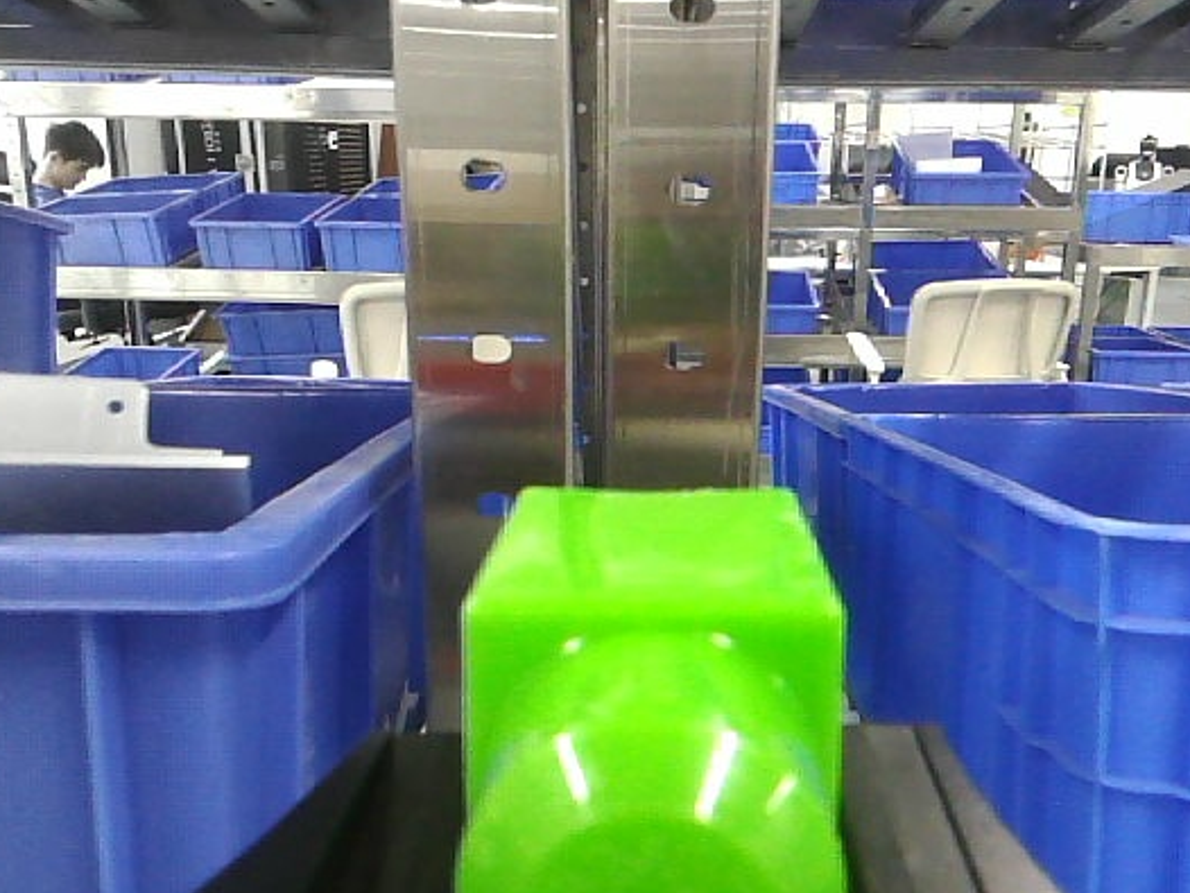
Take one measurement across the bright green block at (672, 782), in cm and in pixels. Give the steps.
Actual size ≈ 3.0 cm
Endpoints: (464, 782), (842, 782)
Size in pixels = 842 - 464 = 378 px
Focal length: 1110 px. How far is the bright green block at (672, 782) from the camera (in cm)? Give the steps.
Depth = focal length × actual size / size in pixels = 1110 × 3.0 / 378 = 8.8 cm
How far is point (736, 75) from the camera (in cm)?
31.4
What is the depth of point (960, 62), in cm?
99.7
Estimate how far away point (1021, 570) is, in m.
0.366
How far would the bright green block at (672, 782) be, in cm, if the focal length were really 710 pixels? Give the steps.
Depth = focal length × actual size / size in pixels = 710 × 3.0 / 378 = 5.6 cm
